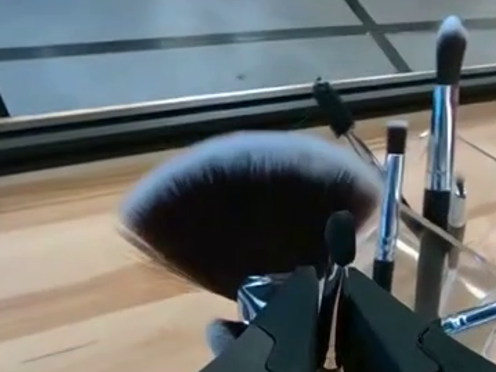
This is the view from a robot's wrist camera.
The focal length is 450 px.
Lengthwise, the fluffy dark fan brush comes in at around 0.064 meters.
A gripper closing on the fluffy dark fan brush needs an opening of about 0.040 meters.
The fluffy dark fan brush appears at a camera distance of 0.118 meters.
